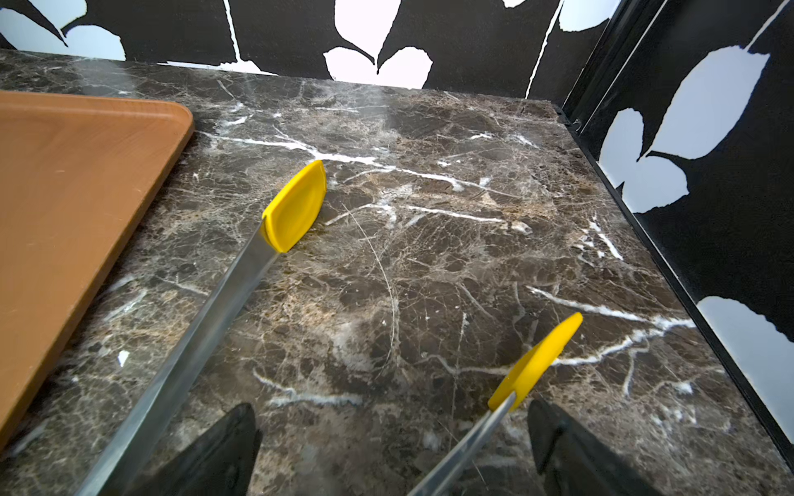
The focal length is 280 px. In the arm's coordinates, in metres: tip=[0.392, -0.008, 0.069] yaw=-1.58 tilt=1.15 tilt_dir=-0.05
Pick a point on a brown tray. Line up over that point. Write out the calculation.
Brown tray: pixel (89, 152)
Spot straight below the gripper: (383, 441)
Offset right in the image: about -0.249 m
Offset up in the image: about 0.181 m
Image right, in the arm's axes = (cos(yaw), sin(yaw)) = (cos(-1.58), sin(-1.58)) = (-0.009, -1.000)
Image up, in the arm's axes = (-sin(yaw), cos(yaw)) = (1.000, -0.009)
Move = offset right * image right + offset up * image up = -0.249 * (-0.009, -1.000) + 0.181 * (1.000, -0.009) = (0.183, 0.247) m
New position = tip + move = (0.392, -0.008) + (0.183, 0.247) = (0.575, 0.239) m
Distance to move = sqrt(0.183^2 + 0.247^2) = 0.307 m
Lined up to begin with (within 0.02 m)? 0.307 >= 0.02, so no
